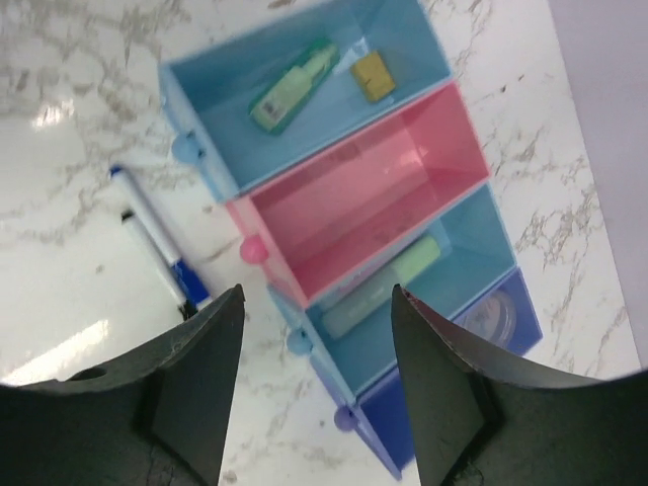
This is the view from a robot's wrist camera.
Which way to the blue-capped white marker at (x=185, y=275) from the tool tip, left or right?

left

Follow the gripper's pointing line: does it get within 4 cm of the pink bin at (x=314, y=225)? Return a boolean.

false

how far ahead along the gripper direction is the blue-capped white marker at (x=185, y=275)
Answer in centimeters.

approx. 7.8 cm

